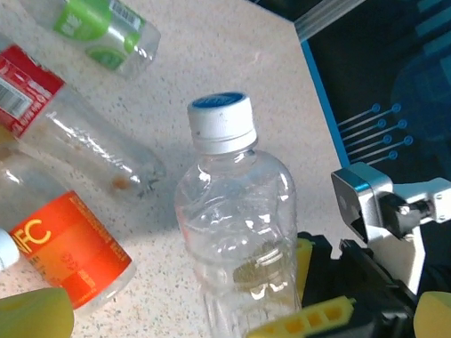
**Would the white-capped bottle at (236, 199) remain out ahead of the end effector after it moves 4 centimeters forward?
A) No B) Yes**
B

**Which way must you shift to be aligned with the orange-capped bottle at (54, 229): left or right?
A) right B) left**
B

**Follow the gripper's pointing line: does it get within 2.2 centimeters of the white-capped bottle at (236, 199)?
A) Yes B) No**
A

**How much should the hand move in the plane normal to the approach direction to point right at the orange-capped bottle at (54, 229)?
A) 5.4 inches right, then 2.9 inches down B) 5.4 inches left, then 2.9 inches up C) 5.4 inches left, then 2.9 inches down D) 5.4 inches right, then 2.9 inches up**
C

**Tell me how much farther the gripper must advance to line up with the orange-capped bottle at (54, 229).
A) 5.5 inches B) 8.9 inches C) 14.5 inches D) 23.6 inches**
A

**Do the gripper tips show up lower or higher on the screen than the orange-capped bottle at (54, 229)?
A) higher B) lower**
B

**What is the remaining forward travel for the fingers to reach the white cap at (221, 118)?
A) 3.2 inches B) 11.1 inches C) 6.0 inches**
A

